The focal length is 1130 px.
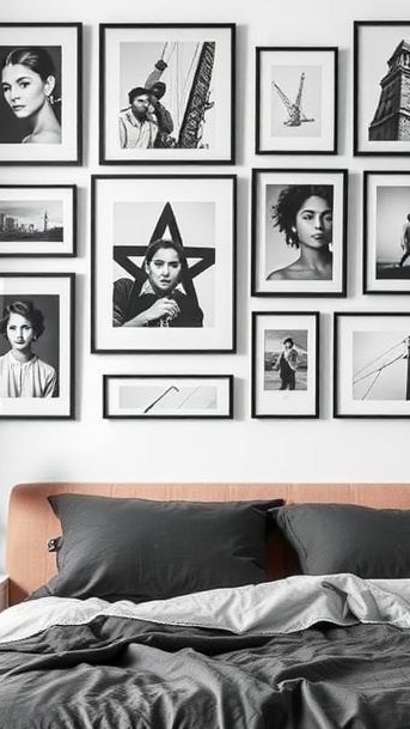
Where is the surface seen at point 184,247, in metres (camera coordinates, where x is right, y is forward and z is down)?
(-0.08, 4.28, -0.44)

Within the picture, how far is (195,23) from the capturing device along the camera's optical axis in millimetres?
4279

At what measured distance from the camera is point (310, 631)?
3167 mm

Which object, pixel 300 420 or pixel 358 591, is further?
pixel 300 420

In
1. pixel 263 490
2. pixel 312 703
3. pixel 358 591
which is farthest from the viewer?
pixel 263 490

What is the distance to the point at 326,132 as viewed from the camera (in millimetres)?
4259

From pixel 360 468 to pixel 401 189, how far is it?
1063 millimetres

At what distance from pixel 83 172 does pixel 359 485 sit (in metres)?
1.57

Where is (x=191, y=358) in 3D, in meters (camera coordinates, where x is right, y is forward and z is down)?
(-0.05, 4.28, -0.02)

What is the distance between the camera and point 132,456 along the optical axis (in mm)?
4284

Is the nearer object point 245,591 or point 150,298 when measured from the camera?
point 245,591

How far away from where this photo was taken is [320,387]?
426cm

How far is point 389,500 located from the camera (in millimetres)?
4139

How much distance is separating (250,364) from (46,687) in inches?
77.1

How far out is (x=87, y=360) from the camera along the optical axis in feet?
14.1

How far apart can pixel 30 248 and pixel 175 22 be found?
1.01m

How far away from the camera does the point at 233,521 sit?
385cm

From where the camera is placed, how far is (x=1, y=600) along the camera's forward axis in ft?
13.5

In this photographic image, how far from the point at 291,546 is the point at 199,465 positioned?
1.67ft

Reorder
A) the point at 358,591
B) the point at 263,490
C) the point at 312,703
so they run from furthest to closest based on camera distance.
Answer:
1. the point at 263,490
2. the point at 358,591
3. the point at 312,703

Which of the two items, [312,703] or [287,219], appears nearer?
[312,703]

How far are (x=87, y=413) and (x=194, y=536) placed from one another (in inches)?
31.1

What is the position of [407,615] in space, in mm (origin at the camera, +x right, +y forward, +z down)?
(584, 3218, 726)
